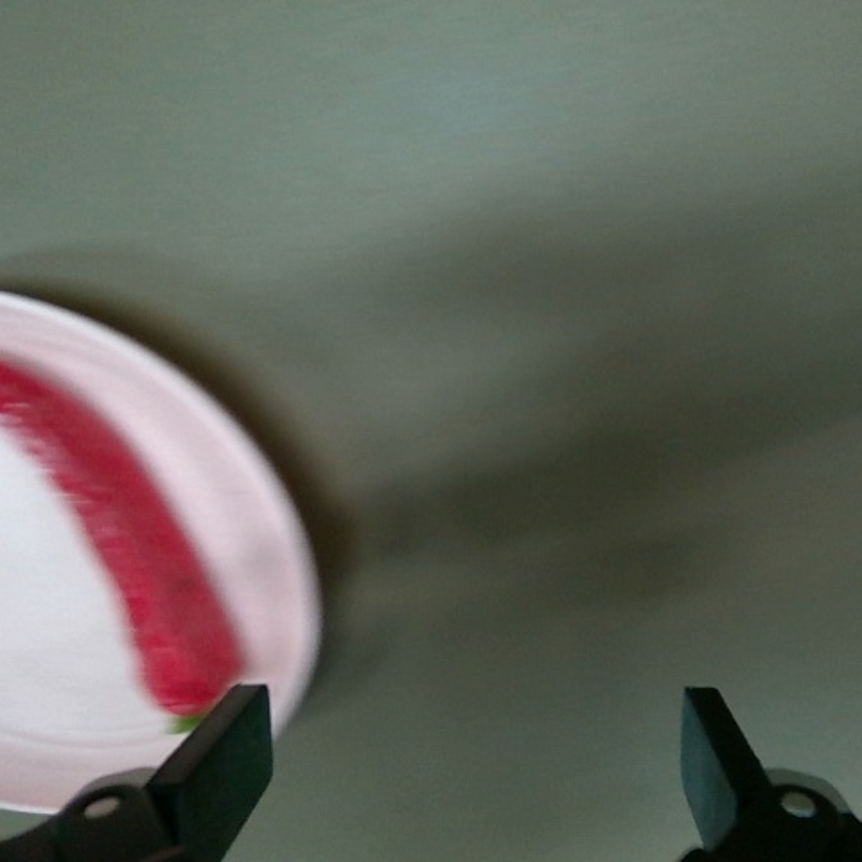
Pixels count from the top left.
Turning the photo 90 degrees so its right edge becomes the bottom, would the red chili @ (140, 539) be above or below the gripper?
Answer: above
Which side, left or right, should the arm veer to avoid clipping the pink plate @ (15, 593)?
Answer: right
